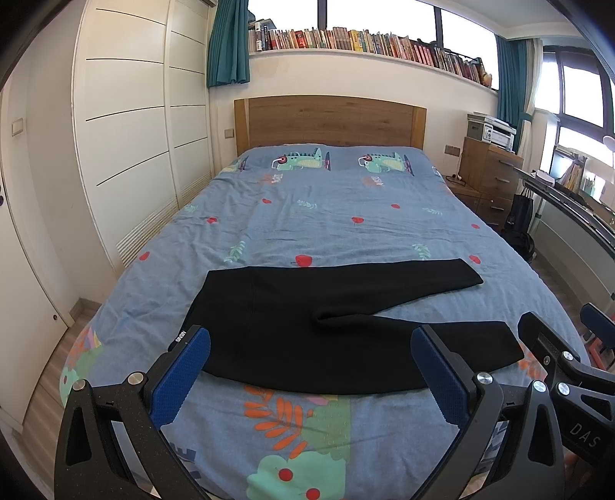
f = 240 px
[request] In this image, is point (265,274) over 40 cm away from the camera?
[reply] Yes.
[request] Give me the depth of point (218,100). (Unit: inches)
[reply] 60.7 in.
